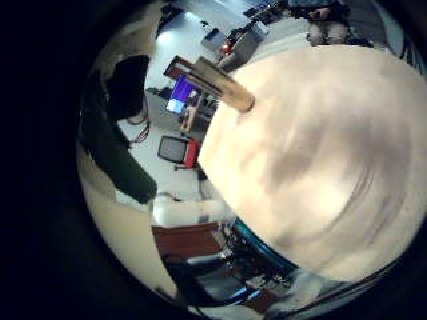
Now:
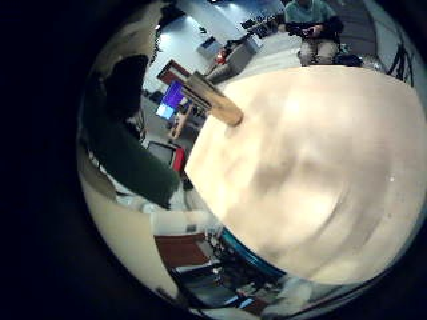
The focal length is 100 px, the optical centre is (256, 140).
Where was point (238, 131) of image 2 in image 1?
[250, 117]
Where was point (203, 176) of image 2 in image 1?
[216, 165]
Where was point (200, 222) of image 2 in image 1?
[213, 212]
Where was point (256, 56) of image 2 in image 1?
[263, 43]
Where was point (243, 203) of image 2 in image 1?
[256, 191]
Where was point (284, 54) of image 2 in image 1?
[293, 38]
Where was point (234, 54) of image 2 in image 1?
[239, 42]
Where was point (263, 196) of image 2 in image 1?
[279, 185]
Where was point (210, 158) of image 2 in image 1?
[222, 146]
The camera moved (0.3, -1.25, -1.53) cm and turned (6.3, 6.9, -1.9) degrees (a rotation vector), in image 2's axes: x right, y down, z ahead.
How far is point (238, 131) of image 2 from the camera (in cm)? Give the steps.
Match in image 1: (250, 117)
Lens distortion: small
Without the rotation = (250, 117) rotated by (-6.3, -6.9, 1.9) degrees = (239, 128)
Shift in y = 128 - 131 = -3 px, too small to triangulate
Depth ≈ 45.1 cm
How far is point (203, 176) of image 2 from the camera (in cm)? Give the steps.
Match in image 1: (216, 165)
Lens distortion: too large to triangulate
Depth ≈ 47.2 cm
